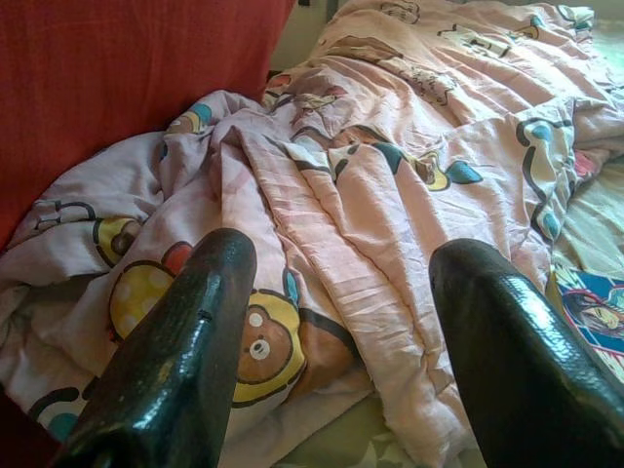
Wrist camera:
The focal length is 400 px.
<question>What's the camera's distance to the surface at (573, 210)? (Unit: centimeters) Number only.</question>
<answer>52.0</answer>
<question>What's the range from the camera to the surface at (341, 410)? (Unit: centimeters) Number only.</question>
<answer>31.7</answer>
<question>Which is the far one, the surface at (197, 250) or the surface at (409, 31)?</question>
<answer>surface at (409, 31)</answer>
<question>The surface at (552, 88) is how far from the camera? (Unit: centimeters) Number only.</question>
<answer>78.7</answer>
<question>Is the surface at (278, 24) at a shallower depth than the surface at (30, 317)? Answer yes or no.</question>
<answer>no</answer>
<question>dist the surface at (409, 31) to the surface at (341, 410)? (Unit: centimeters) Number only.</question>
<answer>94.8</answer>
